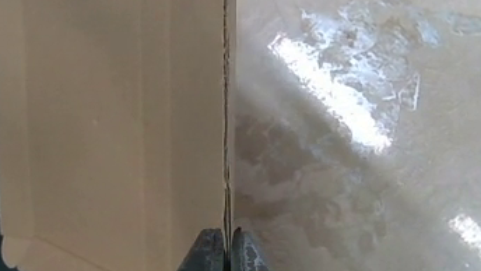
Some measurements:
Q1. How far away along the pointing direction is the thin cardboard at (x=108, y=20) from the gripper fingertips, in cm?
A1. about 10.5 cm

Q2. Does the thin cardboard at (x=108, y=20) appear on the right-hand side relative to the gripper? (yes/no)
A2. no

